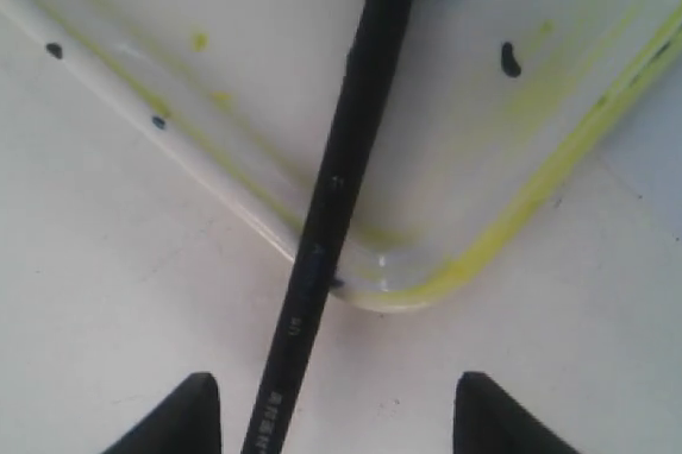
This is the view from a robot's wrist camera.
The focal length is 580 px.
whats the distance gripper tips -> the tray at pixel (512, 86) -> 11.2 cm
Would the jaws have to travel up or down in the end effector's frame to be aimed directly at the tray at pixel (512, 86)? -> up
